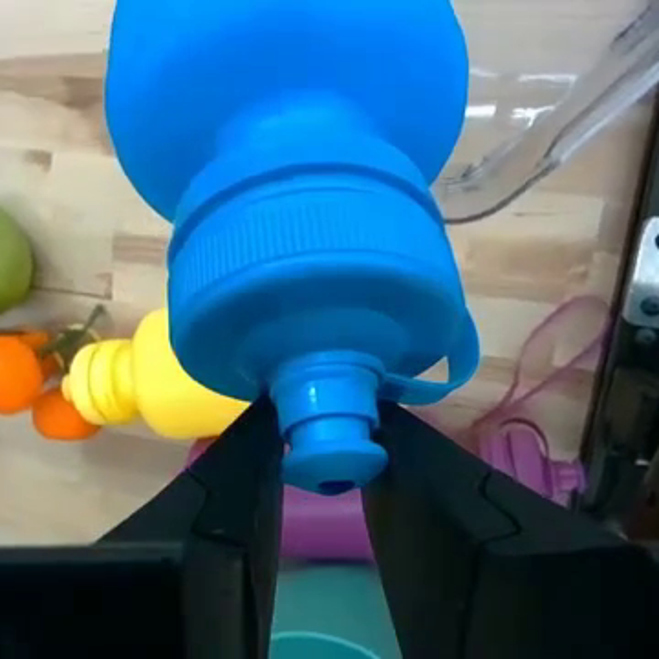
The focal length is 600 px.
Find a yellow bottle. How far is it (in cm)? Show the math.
Position in the image: (125, 381)
Endpoints: (105, 341), (188, 438)
Span in pixels = sqrt((188 - 105)**2 + (438 - 341)**2) = 128 px
Physical span ~ 7.1 cm
Depth = focal length * physical span / span in pixels = 600 * 7.1 / 128 = 33.3 cm
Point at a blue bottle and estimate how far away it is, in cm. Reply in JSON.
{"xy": [284, 101], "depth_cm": 10.9}
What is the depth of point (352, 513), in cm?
30.0
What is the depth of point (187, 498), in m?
0.067
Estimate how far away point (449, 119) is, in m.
0.122
